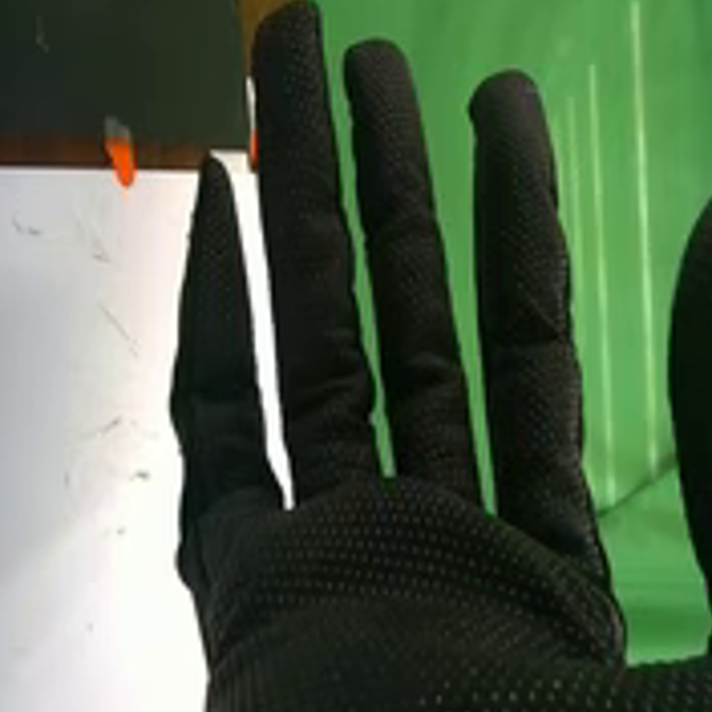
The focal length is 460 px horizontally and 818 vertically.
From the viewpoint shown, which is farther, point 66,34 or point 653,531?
point 653,531

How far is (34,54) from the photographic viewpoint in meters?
0.192

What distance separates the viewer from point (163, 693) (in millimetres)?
235

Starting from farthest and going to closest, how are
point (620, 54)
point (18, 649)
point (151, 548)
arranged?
point (620, 54)
point (151, 548)
point (18, 649)

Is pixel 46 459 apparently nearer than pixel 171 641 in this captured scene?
Yes

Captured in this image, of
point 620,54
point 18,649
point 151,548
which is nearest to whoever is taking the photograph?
point 18,649

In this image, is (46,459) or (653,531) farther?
(653,531)

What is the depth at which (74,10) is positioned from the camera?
8.31 inches

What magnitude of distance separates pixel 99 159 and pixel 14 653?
118mm

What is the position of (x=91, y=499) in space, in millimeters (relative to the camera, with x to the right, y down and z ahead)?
(-112, 34, 204)

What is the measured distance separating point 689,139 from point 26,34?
1.319 meters

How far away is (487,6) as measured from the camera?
3.757ft

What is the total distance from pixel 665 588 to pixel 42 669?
1.363 m

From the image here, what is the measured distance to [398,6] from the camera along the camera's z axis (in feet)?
3.931

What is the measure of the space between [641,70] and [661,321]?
0.363 meters

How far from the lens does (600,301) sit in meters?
1.161

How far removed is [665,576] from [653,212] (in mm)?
536

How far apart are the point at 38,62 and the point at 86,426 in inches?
3.39

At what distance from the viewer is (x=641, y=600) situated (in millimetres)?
1165

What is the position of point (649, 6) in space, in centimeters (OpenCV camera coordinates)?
(72.0, -48.3, 104.1)

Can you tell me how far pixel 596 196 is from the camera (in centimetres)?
114.6

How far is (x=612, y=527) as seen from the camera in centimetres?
117.8

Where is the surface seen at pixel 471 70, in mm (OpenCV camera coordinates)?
(309, -428, 1182)
